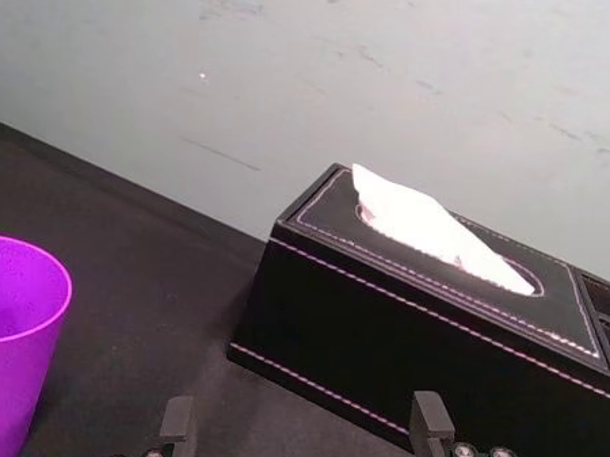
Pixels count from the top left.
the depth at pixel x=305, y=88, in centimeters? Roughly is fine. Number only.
65
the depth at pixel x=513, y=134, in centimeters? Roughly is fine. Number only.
60
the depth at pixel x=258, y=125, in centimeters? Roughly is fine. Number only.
68
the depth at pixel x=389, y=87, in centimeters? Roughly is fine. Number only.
62
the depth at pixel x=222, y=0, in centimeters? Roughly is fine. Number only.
64
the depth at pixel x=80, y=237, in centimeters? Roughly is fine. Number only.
36
